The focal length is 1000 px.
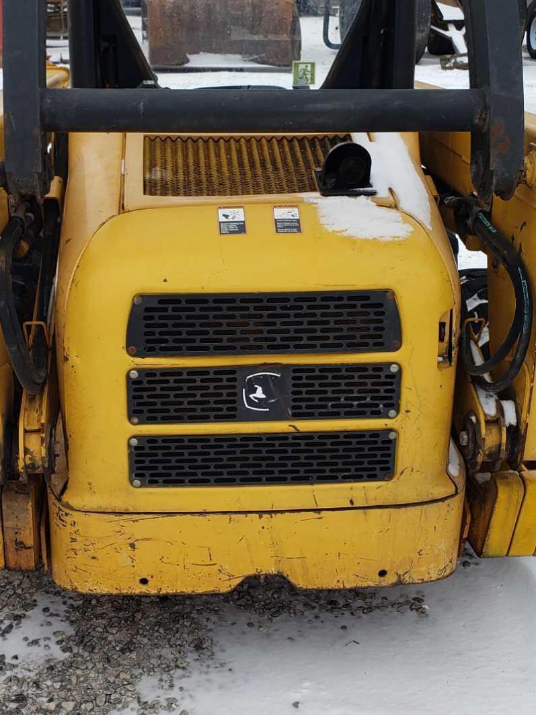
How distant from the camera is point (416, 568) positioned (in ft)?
9.14

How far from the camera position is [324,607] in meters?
3.17

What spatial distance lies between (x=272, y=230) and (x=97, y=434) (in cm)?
70

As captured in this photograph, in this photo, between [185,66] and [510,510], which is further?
[185,66]

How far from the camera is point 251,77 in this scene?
3.33 metres

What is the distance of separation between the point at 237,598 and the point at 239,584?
1.29ft

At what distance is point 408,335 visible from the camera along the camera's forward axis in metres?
2.60

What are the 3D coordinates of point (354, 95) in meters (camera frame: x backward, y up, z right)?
(-2.36, 0.62, 0.20)

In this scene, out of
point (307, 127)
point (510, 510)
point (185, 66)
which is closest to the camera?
point (307, 127)

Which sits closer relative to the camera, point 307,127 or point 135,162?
point 307,127

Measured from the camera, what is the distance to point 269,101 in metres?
2.29

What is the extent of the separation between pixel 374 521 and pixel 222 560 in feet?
1.40

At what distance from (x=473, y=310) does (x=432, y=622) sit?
3.51 feet

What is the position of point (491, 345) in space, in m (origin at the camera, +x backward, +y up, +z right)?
(-3.04, 0.04, 0.68)

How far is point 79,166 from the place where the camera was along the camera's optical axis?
2.96m

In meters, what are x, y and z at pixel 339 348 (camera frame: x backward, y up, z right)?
(-2.58, 0.02, 0.19)

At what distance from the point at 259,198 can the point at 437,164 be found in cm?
94

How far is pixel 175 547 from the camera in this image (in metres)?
2.68

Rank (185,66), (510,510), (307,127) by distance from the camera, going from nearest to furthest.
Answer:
(307,127) < (510,510) < (185,66)

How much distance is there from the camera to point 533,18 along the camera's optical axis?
15.7m

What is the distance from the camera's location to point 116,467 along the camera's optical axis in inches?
104

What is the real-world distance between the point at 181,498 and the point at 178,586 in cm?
26
